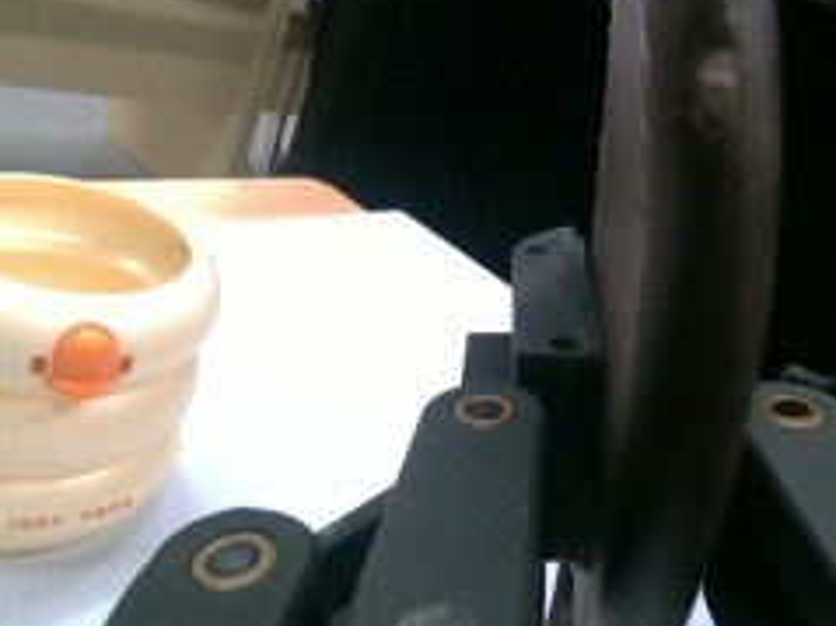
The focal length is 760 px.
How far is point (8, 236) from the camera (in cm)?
26.3
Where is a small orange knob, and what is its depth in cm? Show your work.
Location: (85, 358)
Edge pixels: (55, 390), (111, 333)
Apparent size = √((111 - 55)² + (390 - 333)²) = 80 px
Actual size ≈ 2.2 cm
Depth = focal length × actual size / apparent size = 760 × 2.2 / 80 = 20.9 cm
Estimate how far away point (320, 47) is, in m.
1.50
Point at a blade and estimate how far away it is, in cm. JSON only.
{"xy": [683, 267], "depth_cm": 5.8}
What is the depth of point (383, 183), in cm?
162.6
